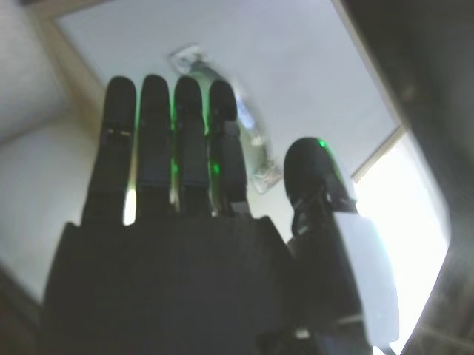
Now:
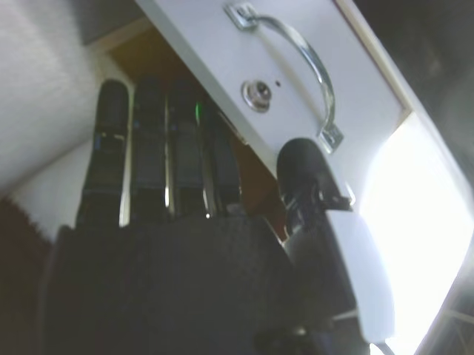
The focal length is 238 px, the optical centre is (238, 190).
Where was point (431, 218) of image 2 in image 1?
[409, 237]
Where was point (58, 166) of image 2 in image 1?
[1, 155]
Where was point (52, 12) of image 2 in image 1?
out of view
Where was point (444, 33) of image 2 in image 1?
[433, 54]
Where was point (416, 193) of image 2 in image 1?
[396, 211]
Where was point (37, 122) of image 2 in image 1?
out of view
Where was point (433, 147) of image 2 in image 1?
[415, 166]
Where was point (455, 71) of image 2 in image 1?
[440, 92]
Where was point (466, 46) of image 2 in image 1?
[453, 70]
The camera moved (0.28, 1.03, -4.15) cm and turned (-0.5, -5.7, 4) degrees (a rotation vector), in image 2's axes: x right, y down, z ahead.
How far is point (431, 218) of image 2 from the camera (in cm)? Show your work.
Match in image 1: (409, 237)
Lens distortion: too large to triangulate
Depth by eye ≈ 54.2 cm
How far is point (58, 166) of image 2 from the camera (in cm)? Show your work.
Match in image 1: (1, 155)
Lens distortion: too large to triangulate
Depth by eye ≈ 35.5 cm
